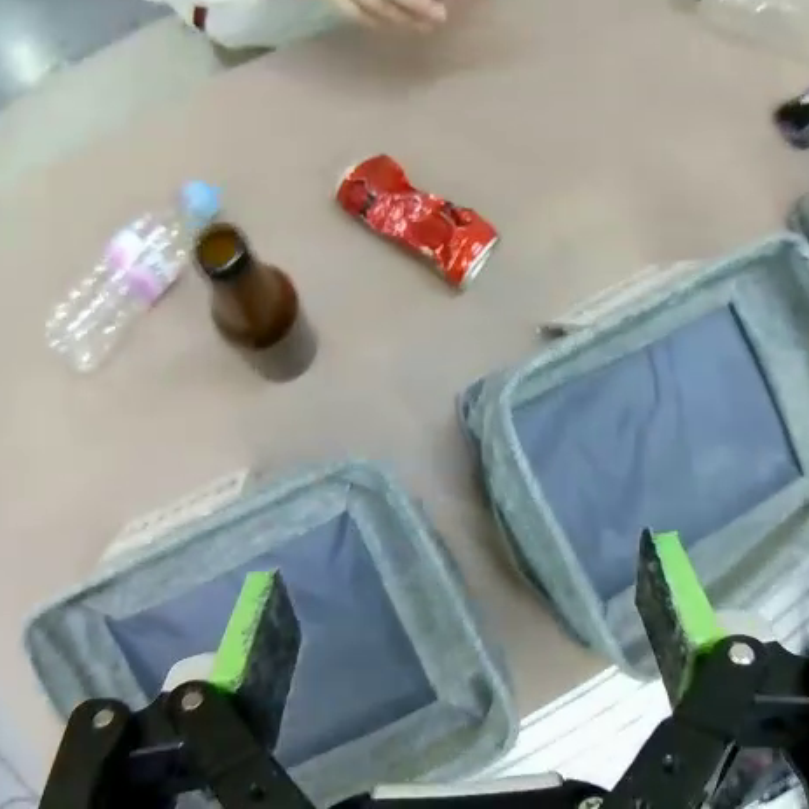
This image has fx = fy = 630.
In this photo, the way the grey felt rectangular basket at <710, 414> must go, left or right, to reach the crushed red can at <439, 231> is left.
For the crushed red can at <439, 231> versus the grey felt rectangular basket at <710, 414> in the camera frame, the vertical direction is up.
